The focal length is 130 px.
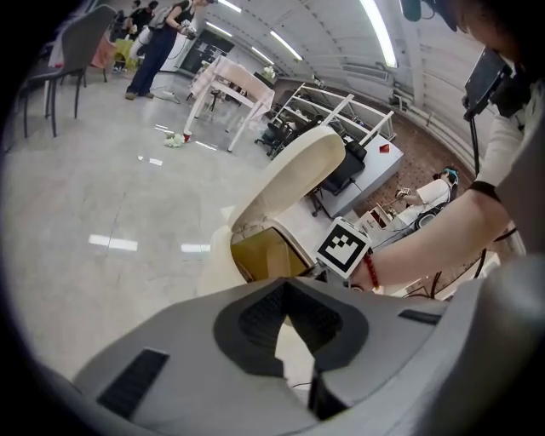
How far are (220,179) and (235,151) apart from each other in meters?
0.668

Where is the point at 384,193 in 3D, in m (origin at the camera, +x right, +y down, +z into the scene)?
(1.787, -0.350, 1.834)

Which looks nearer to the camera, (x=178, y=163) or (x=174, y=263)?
(x=174, y=263)

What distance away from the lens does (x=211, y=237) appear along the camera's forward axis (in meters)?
0.573

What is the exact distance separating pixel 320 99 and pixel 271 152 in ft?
7.828

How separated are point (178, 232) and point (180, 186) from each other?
29.9 centimetres

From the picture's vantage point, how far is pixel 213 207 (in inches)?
27.11

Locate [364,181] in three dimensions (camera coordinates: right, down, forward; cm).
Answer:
(118.2, -45.6, 159.6)

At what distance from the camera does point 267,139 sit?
8.312 feet

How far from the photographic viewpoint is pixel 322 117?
1740 millimetres

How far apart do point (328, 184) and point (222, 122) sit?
195.9cm

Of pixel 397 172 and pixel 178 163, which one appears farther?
pixel 397 172

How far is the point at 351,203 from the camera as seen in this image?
1.791 m

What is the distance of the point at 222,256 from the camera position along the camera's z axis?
19.0 centimetres

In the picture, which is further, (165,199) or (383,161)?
(383,161)

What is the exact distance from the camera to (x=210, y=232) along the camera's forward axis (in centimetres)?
58.7

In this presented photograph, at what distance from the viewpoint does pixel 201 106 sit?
1191 mm
